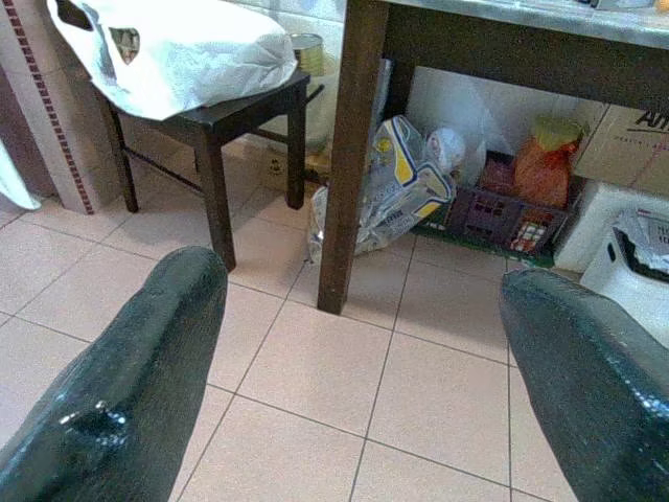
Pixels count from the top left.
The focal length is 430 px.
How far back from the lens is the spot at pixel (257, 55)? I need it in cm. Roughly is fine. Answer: 91 cm
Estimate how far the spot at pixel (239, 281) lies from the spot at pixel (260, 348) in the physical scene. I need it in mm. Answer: 205 mm
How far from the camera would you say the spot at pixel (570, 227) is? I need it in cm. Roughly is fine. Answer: 118 cm
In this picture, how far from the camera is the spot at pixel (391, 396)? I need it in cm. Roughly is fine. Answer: 89 cm
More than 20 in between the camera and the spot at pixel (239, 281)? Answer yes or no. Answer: yes
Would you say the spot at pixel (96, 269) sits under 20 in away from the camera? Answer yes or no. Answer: no
